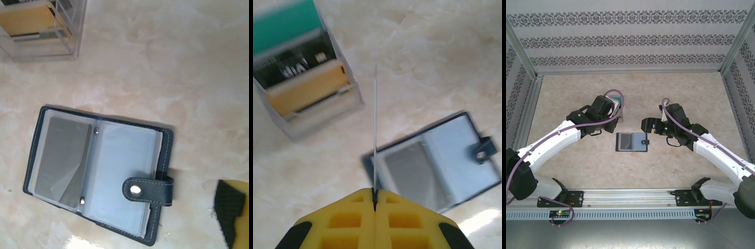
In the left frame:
0.2m of clearance, enough for the card holder at (98, 174)? Yes
Now find how far the card holder at (98, 174) is from the grey credit card at (60, 158). A rough figure will do. About 0.05m
